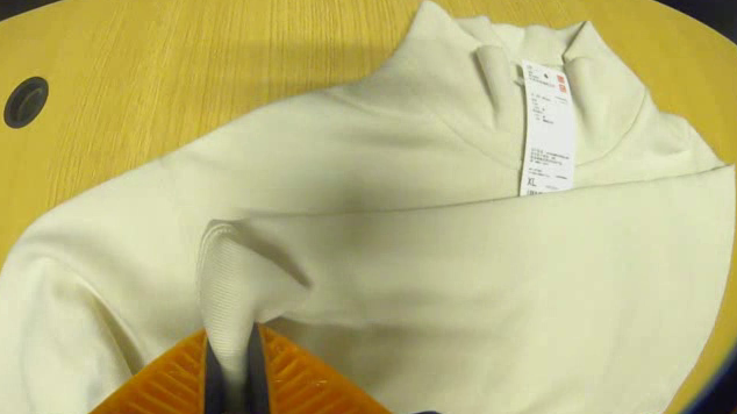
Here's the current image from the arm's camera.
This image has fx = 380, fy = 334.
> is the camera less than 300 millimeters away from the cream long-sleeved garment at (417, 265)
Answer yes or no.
Yes.
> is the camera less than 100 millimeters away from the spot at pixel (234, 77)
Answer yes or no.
No.
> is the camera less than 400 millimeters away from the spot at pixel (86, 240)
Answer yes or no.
Yes.
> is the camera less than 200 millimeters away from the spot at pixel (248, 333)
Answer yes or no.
Yes.
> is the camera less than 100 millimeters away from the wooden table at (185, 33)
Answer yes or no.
No.
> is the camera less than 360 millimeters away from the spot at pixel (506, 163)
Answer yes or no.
Yes.
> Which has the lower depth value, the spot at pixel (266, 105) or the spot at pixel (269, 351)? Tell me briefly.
Closer: the spot at pixel (269, 351)
